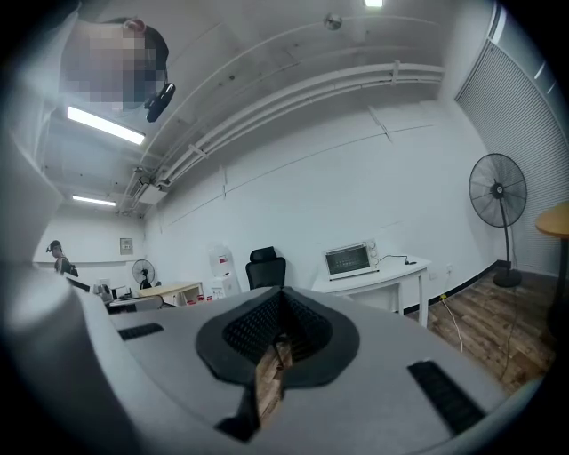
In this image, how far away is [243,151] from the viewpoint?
204.7 centimetres

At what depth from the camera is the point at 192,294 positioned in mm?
2040

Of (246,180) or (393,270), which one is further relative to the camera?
(246,180)

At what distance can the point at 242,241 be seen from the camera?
187.2 cm

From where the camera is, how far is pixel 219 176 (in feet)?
7.207

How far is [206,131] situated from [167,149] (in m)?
1.020

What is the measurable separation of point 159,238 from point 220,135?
11.049 ft

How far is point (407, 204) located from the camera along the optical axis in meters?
1.150

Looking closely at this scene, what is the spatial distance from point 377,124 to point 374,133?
17.3cm

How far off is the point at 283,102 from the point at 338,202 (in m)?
1.382

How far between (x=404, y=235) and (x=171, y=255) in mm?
4331

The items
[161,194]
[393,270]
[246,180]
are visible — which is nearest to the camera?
[393,270]

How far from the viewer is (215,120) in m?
2.025

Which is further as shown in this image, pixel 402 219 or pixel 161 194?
pixel 161 194

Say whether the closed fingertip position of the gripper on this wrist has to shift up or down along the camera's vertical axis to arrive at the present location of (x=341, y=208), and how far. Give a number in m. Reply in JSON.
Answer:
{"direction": "up", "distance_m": 0.212}

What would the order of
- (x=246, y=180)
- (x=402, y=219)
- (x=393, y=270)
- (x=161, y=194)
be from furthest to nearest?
(x=161, y=194) > (x=246, y=180) > (x=402, y=219) > (x=393, y=270)

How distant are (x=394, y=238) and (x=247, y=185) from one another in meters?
2.008

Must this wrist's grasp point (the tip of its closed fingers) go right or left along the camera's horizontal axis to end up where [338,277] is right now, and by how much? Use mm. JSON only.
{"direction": "right", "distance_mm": 442}

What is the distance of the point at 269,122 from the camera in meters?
1.923

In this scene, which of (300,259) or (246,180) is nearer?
(300,259)

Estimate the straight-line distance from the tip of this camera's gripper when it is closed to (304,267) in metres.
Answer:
1.515

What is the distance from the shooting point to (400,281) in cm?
70.3

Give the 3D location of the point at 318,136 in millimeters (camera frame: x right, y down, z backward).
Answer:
(478, -1158, -1587)

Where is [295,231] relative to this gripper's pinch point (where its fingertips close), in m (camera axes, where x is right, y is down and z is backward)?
(0.157, 0.054, -1.489)

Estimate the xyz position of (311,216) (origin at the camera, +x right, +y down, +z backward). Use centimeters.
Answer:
(33.3, -7.3, -154.0)

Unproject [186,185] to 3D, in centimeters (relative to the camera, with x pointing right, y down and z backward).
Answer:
(-220.9, -85.2, -261.1)

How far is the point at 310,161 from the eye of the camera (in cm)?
159.8
